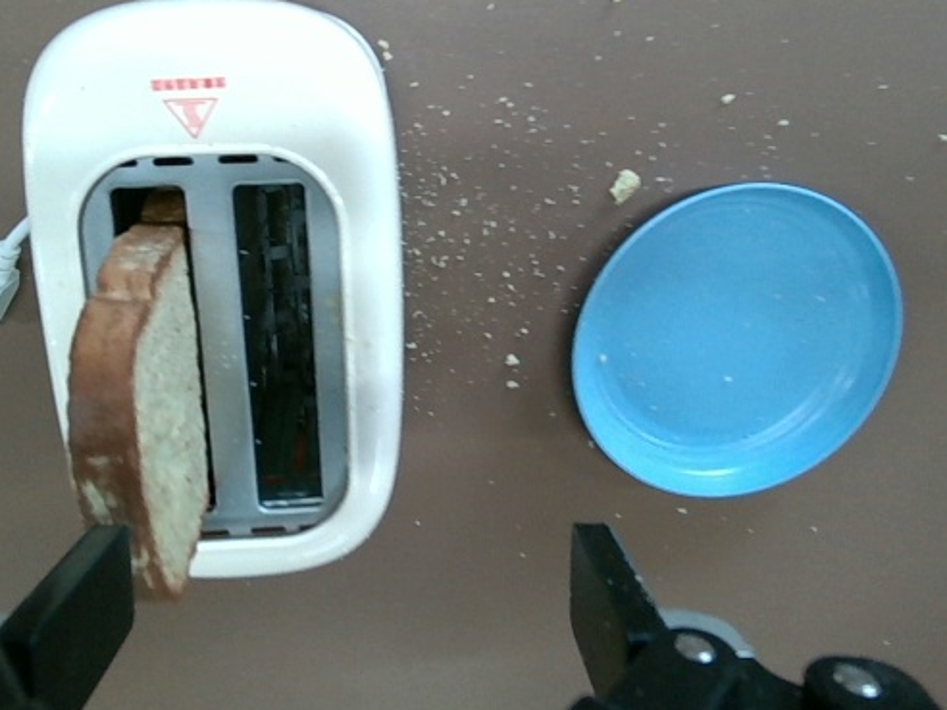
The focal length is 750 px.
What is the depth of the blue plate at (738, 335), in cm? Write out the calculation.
Real size ≈ 19.6 cm
Edges: (615, 461), (857, 219)
Apparent size = sqrt((857 - 615)^2 + (461 - 219)^2) = 342 px
Depth = focal length * real size / apparent size = 750 * 19.6 / 342 = 43.0 cm
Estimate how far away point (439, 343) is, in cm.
44.5
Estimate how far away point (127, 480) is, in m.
0.196
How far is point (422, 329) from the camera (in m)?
0.441
